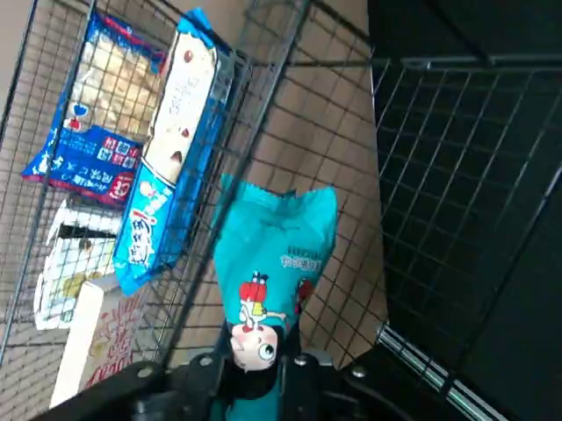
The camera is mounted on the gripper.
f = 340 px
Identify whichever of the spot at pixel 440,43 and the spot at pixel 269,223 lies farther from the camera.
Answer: The spot at pixel 440,43.
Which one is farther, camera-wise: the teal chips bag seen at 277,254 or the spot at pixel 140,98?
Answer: The spot at pixel 140,98.
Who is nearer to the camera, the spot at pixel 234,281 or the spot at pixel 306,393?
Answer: The spot at pixel 306,393.
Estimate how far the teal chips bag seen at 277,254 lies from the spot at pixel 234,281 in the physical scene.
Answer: 1.8 cm.
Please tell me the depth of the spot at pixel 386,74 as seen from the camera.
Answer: 61.2 cm.
